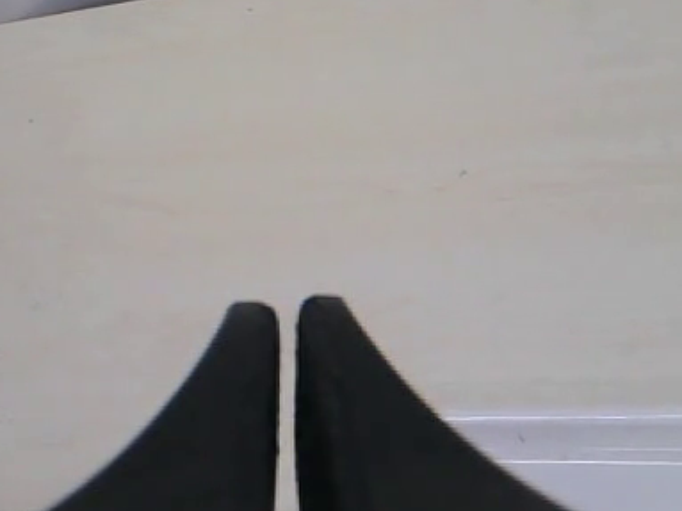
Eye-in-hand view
lens-to-tray at x=649, y=479 distance ... 14.8in
depth to point x=86, y=437 ... 17.5in
spatial distance point x=406, y=369 to the tray at x=649, y=479 ... 4.2in
point x=510, y=266 range from camera ... 16.9in
point x=358, y=502 vs point x=123, y=289 nearer camera ... point x=358, y=502
depth at point x=406, y=369 ... 16.5in
camera-to-point x=677, y=339 distance ... 15.6in
point x=168, y=184 depth value ... 19.6in
